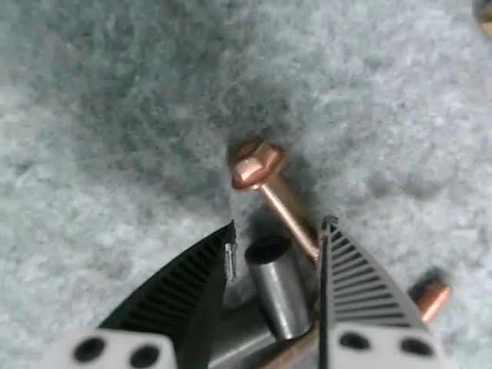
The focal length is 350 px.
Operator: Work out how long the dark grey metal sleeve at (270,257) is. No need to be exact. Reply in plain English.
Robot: I make the dark grey metal sleeve at (270,257) about 4 cm.
